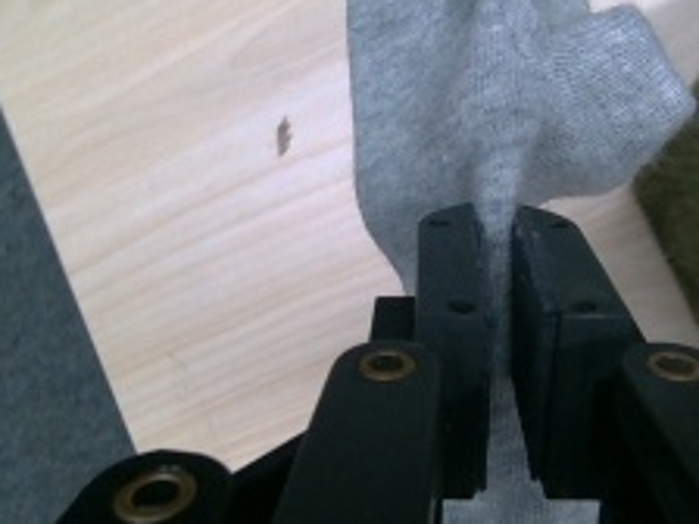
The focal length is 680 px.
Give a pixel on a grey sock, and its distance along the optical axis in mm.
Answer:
[488, 95], 96 mm

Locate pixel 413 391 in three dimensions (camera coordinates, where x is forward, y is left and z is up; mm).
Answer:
(67, -6, -13)

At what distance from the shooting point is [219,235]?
29.7 centimetres

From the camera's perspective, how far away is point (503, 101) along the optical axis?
96mm

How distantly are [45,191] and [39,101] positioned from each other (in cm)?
4.1

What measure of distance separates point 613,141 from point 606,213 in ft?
0.565

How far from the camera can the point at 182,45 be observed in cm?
30.7

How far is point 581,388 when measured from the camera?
76 mm

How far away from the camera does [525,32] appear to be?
0.096 meters

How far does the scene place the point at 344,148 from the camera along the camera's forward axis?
0.287 metres

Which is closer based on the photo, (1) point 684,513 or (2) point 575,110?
(1) point 684,513

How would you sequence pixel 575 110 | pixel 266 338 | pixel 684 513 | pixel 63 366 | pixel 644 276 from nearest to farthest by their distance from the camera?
pixel 684 513 → pixel 575 110 → pixel 644 276 → pixel 266 338 → pixel 63 366

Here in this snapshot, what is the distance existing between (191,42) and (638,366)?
279 millimetres

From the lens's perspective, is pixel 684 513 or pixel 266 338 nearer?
pixel 684 513

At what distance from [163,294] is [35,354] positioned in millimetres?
822

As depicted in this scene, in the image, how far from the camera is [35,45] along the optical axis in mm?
324

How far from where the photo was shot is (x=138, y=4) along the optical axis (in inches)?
12.35

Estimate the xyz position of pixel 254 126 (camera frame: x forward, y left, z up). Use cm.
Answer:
(29.7, 3.9, 5.8)
